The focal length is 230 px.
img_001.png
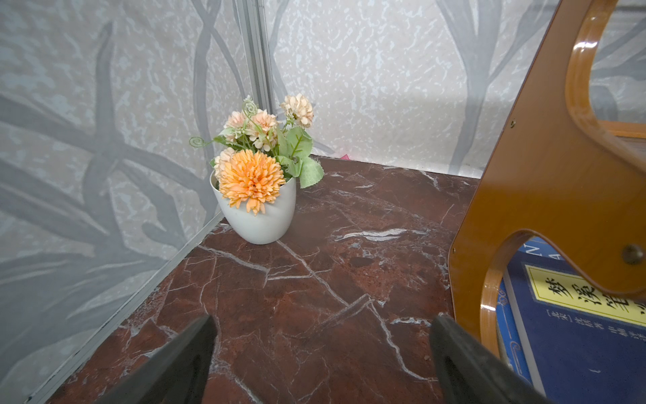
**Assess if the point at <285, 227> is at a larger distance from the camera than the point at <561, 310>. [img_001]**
Yes.

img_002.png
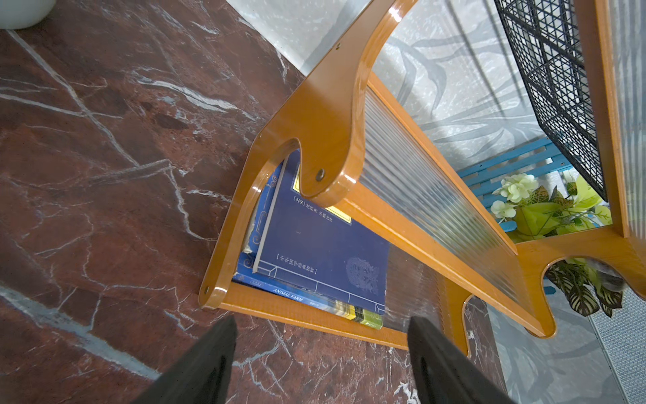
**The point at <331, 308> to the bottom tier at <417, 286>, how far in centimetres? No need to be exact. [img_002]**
27 cm.

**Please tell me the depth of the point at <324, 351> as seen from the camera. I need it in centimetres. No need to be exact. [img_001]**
20 cm.

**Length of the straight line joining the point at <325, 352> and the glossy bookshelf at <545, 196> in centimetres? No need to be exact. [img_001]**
19 cm.

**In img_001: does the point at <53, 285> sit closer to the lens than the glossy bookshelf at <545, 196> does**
No.

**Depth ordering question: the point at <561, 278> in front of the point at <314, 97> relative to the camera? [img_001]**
Yes.

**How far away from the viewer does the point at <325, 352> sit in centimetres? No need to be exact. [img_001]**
20 cm.

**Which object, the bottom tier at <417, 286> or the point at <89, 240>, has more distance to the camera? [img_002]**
The bottom tier at <417, 286>.

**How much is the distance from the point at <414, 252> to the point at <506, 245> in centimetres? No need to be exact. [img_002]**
35 cm.

